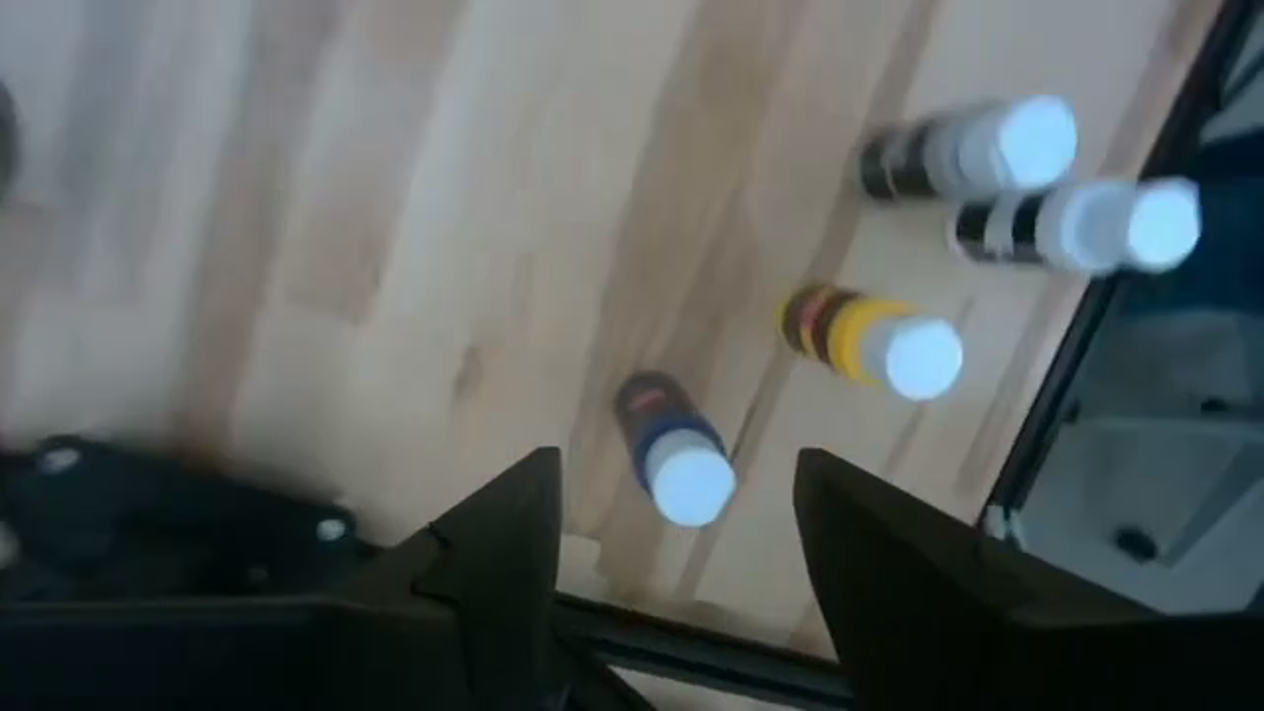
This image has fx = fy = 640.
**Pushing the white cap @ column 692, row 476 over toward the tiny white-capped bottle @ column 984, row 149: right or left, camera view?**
Right.

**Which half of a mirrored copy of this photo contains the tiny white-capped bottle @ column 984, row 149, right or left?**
Left.

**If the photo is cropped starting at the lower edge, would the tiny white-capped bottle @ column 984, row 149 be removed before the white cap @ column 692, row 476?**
No.

